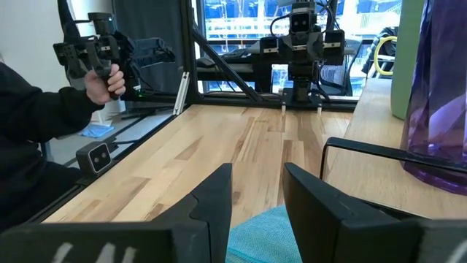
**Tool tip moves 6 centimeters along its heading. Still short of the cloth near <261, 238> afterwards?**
yes

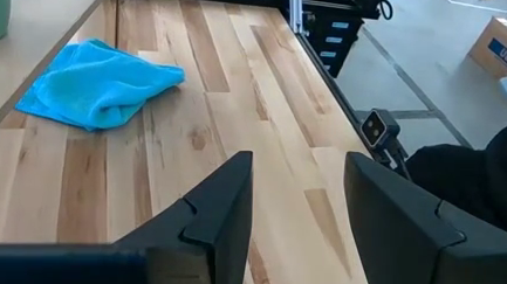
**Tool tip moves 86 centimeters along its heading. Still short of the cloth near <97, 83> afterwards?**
no

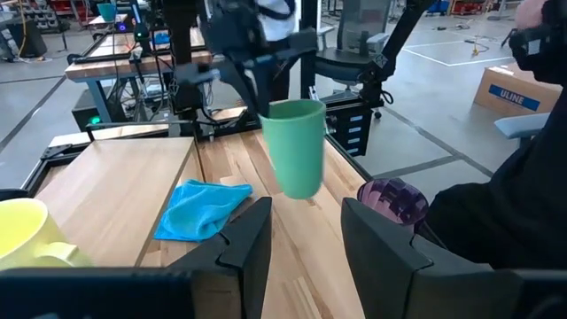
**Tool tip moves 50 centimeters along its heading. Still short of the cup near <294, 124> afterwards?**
no

